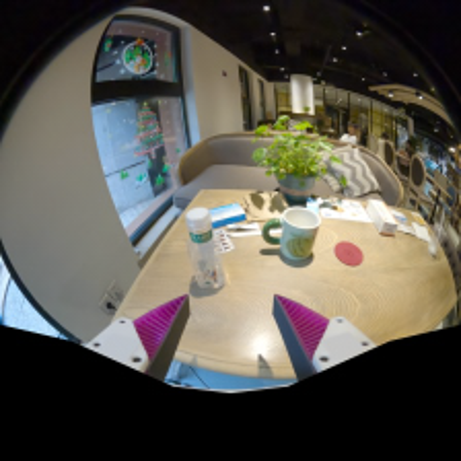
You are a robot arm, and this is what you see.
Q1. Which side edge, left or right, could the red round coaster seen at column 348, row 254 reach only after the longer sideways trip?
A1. Left

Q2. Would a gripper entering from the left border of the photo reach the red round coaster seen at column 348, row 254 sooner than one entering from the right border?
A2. No

